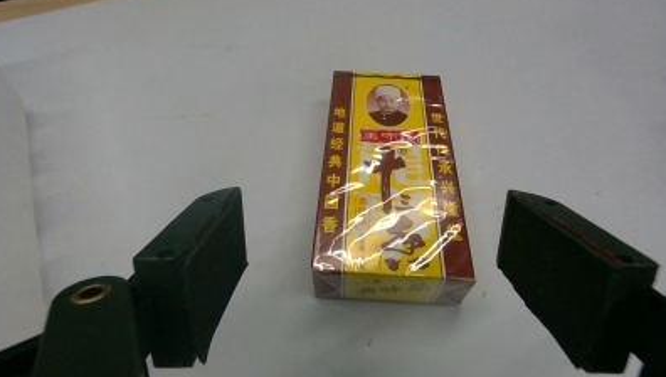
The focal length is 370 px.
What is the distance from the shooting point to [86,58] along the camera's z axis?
9.77 inches

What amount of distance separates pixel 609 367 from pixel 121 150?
21.6 cm

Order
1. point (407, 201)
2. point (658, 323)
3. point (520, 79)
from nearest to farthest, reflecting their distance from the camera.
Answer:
point (658, 323) < point (407, 201) < point (520, 79)

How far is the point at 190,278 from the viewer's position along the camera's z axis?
67 mm

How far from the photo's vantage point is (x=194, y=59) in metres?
0.248

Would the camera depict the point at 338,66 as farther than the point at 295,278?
Yes

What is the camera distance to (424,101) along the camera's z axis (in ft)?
0.609

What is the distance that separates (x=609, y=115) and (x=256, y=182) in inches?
8.26

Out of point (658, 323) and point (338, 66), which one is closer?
point (658, 323)

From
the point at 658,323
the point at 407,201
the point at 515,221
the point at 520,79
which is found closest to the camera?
the point at 658,323

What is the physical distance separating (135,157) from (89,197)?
1.17 inches

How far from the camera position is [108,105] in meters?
0.219

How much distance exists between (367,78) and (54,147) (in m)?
0.173

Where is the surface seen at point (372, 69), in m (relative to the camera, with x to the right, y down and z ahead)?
(0.026, -0.079, 0.242)

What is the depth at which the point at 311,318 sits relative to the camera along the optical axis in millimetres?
142

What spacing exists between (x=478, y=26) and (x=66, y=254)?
29.8 cm

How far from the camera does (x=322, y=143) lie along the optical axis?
0.200 metres

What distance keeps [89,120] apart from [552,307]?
0.783 ft

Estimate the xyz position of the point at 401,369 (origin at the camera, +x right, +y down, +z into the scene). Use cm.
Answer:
(2.5, 6.6, 13.1)

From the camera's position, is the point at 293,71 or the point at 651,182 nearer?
the point at 651,182

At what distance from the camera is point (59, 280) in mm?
151

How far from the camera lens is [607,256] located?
6.5cm

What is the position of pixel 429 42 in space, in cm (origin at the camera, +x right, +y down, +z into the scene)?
(7.0, -10.5, 26.2)
